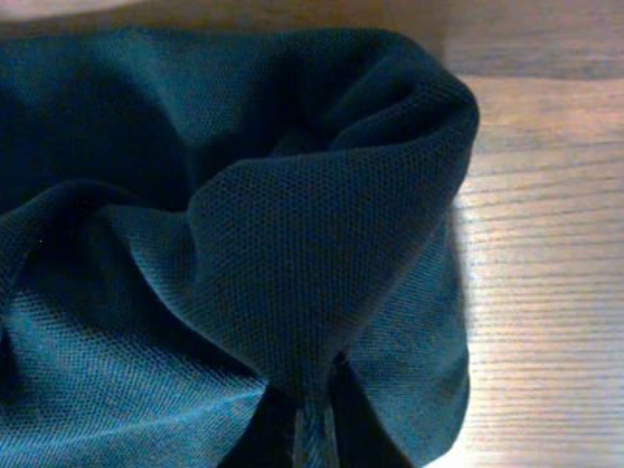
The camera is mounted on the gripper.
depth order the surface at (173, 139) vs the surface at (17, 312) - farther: The surface at (173, 139).
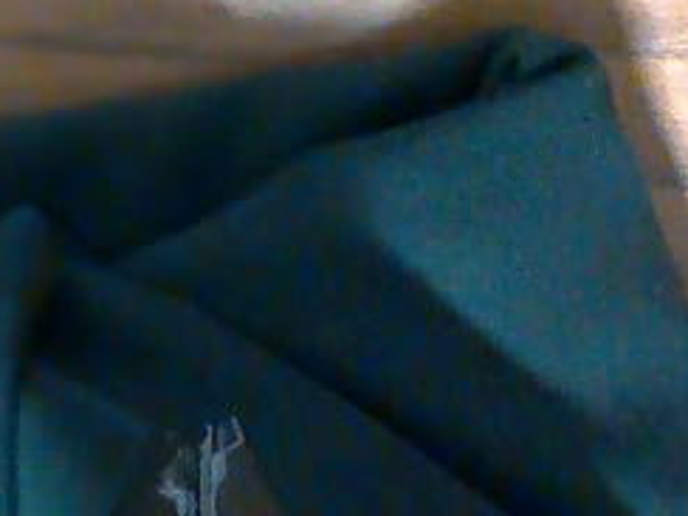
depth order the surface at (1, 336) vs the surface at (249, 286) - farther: The surface at (249, 286).
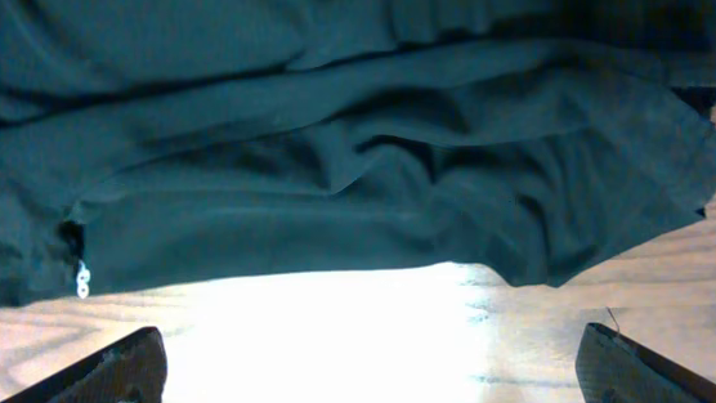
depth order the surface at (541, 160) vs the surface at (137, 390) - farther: The surface at (541, 160).
